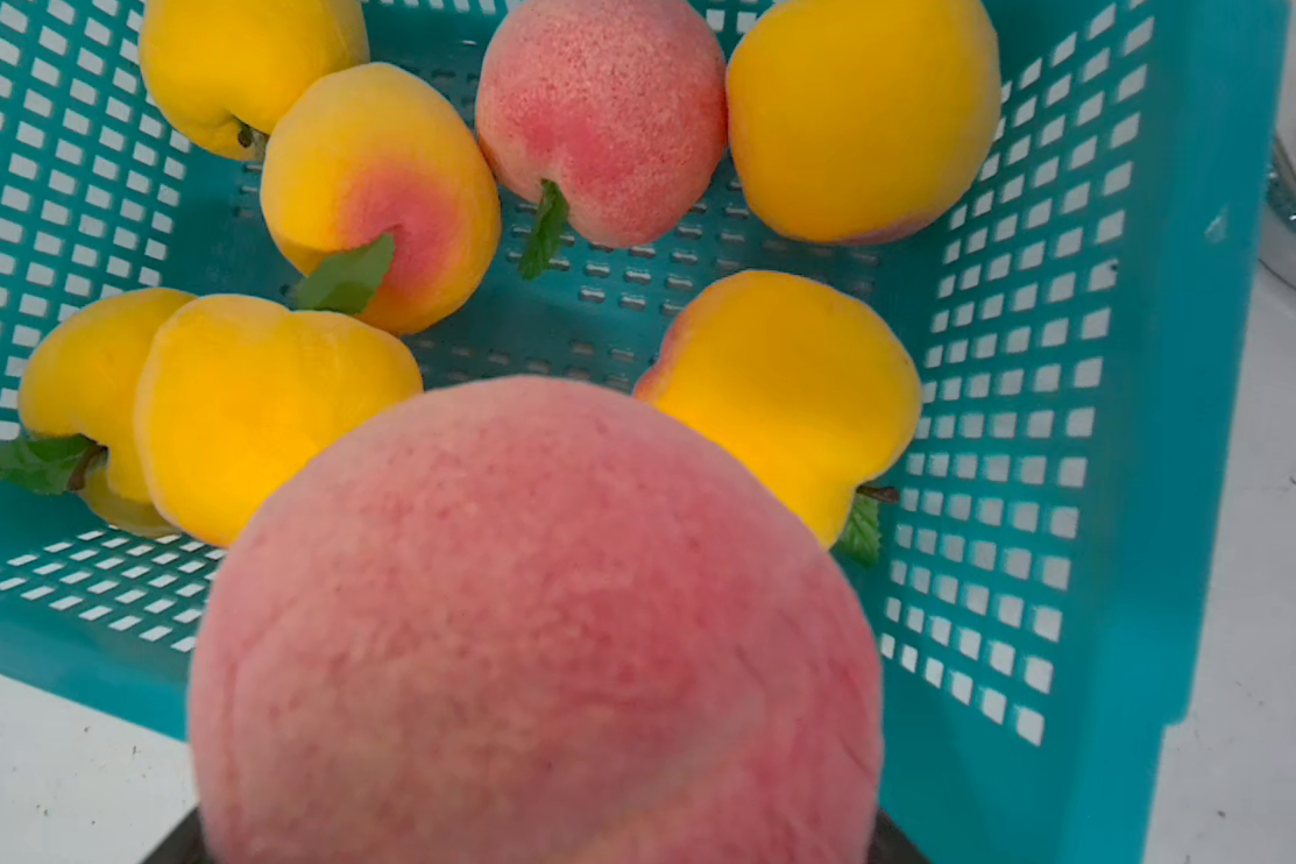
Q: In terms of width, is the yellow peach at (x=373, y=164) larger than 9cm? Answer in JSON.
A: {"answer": false}
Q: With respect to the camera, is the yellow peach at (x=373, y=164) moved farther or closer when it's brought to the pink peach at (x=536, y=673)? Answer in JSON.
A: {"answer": "closer"}
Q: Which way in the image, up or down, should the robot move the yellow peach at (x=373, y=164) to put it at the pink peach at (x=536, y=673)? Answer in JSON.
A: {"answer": "down"}
